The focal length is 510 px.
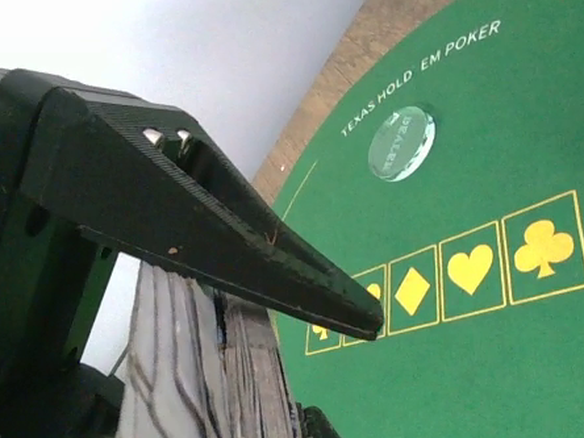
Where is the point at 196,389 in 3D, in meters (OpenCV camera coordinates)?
(-0.015, 0.027, 0.079)

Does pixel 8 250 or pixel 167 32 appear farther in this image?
pixel 167 32

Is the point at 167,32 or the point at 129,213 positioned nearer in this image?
the point at 129,213

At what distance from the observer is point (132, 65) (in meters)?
0.603

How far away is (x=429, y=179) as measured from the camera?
38.3 cm

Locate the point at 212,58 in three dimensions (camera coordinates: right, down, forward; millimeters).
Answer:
(-97, -193, 626)

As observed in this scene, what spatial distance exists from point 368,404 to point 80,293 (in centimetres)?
25.7

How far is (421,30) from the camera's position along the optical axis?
1.520ft

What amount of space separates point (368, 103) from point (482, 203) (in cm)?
18.6

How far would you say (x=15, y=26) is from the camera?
548 millimetres

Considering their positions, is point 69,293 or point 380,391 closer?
point 69,293

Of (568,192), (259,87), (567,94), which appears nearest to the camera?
(568,192)

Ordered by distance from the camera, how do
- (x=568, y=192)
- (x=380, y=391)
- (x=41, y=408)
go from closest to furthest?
(x=41, y=408)
(x=568, y=192)
(x=380, y=391)

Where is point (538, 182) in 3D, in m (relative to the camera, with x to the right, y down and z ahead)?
(0.141, -0.021, 0.309)

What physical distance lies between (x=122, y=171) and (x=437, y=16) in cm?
42.3

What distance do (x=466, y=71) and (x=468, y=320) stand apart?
7.48 inches

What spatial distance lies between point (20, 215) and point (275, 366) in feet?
0.186

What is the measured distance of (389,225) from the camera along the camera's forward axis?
0.399 meters

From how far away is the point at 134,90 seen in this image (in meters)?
0.618

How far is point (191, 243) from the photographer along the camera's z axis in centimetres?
9.5

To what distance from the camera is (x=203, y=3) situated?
1.943 feet

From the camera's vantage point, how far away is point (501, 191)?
1.075ft

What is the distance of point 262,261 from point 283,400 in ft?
0.087
